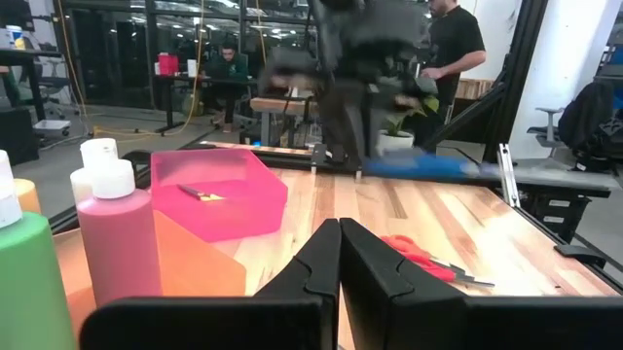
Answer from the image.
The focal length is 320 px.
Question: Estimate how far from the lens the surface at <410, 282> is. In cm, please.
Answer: 6.3 centimeters

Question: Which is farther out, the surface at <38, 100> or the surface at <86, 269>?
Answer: the surface at <38, 100>

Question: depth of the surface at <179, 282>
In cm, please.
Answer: 33.9 centimeters

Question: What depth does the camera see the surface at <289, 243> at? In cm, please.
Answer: 45.8 centimeters

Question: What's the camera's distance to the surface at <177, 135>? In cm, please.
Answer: 379.1 centimeters

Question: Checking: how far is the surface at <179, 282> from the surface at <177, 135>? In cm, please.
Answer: 381.2 centimeters

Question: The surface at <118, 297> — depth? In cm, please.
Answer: 24.7 centimeters

